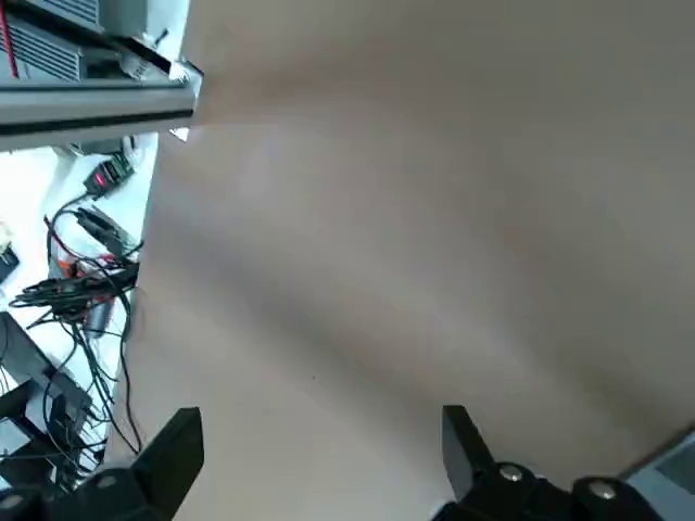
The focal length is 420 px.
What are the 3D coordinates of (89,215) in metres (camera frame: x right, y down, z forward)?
(-0.374, -0.068, 0.602)

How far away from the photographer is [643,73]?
29.1cm

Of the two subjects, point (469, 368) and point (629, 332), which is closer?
point (629, 332)

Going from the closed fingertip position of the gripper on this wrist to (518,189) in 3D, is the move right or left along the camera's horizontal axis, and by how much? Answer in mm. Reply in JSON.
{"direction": "right", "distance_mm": 151}

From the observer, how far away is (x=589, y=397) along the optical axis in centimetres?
39.3

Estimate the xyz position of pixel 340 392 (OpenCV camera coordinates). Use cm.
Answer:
(-1.1, 16.2, 52.4)

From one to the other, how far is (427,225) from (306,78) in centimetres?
17.8

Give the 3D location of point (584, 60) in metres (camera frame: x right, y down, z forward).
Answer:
(0.171, -0.146, 0.302)

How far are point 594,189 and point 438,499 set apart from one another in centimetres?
41.3

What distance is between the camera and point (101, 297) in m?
0.62

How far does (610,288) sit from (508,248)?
8.8cm

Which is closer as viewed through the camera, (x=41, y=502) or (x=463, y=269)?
(x=41, y=502)

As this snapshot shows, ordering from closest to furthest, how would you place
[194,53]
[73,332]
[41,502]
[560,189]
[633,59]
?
[41,502] < [633,59] < [560,189] < [194,53] < [73,332]

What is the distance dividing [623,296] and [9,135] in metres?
0.49

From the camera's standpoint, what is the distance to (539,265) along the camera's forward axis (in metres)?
0.37

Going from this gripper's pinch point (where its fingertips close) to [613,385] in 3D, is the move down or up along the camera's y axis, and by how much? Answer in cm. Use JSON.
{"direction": "down", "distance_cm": 5.8}

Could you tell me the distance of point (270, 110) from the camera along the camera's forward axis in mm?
421

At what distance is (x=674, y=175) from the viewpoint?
0.30 m

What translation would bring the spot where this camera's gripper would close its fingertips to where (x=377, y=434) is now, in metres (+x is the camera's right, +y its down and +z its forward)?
(0.044, 0.162, 0.370)

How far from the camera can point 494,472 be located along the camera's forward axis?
0.10 m

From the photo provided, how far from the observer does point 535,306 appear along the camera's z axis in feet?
1.26

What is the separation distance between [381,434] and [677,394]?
308 millimetres

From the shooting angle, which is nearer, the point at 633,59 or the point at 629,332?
the point at 633,59

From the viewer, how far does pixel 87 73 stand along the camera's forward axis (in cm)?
44.7

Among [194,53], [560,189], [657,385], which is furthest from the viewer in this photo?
[194,53]

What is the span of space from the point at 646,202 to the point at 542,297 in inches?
4.38

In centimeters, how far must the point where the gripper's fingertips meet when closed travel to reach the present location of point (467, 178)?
27.1
